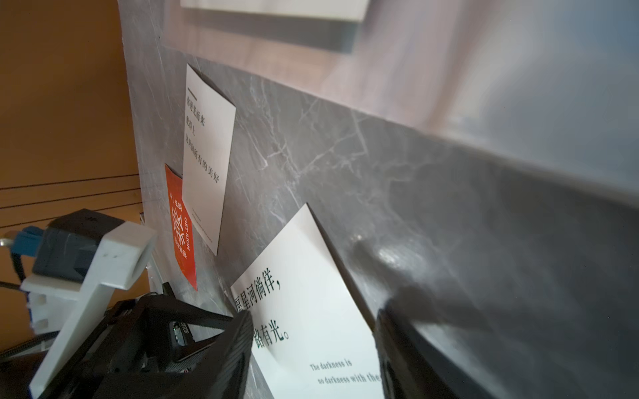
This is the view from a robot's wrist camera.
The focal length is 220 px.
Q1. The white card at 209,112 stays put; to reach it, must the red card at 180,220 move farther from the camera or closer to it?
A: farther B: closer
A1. B

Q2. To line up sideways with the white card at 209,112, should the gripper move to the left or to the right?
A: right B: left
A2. B

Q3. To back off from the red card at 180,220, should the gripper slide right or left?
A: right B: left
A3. A

